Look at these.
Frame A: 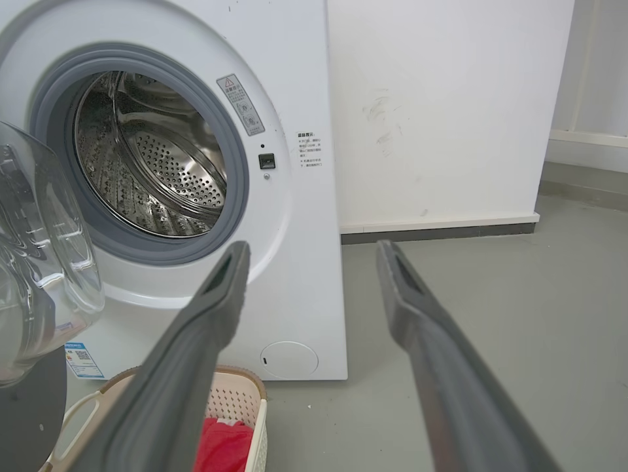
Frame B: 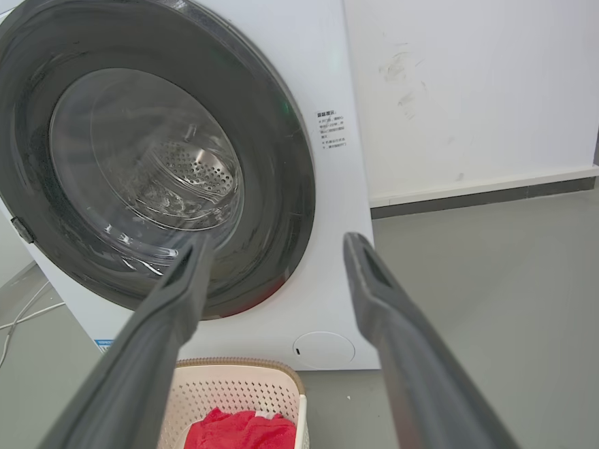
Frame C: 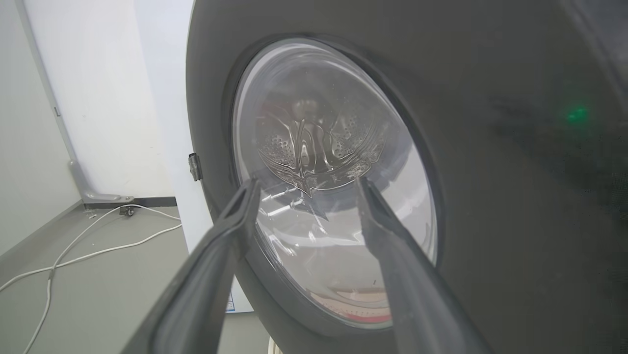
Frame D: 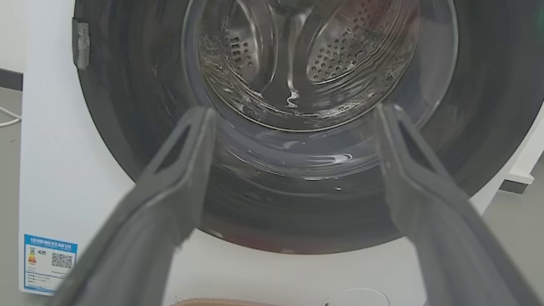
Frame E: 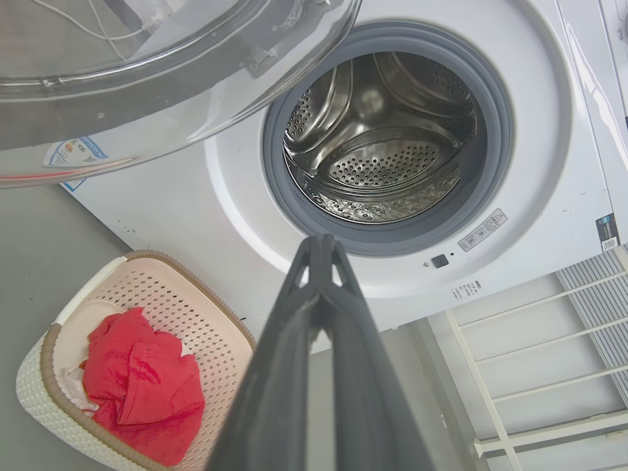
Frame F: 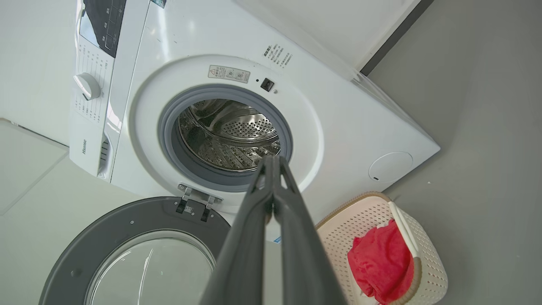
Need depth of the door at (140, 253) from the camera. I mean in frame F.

I'd say 20.3 in.

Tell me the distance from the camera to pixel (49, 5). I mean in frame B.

It's 13.1 in away.

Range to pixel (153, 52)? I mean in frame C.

It's 14.4 in away.

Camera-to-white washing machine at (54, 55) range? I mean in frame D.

Roughly 17.2 in.

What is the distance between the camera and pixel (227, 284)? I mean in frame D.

25.4 in, roughly.

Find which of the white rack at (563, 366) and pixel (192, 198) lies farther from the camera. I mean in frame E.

It's the white rack at (563, 366).

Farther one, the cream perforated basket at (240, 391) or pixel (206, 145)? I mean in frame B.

The cream perforated basket at (240, 391), by depth.

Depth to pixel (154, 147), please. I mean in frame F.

About 22.0 in.

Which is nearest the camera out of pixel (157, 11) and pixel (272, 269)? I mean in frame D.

That's pixel (157, 11).

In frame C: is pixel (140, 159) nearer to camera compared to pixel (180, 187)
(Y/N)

N

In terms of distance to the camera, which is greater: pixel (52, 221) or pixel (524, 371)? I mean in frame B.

Pixel (524, 371) is further.

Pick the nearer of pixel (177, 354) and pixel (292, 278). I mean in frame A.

The nearer one is pixel (177, 354).

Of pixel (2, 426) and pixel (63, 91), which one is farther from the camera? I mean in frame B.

I'd go with pixel (2, 426).

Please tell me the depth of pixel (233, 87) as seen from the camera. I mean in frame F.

About 17.9 in.

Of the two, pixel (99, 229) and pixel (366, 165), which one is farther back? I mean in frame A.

Pixel (366, 165) is the more distant one.

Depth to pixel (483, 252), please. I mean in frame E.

It's 20.4 in away.

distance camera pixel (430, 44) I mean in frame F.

It's roughly 28.9 in from the lens.

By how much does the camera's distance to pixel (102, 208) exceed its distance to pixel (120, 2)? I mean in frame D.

Around 6.7 in, I think.

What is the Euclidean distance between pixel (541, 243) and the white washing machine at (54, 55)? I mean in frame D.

It comes to 50.8 in.

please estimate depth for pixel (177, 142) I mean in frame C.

Maybe 16.7 in.

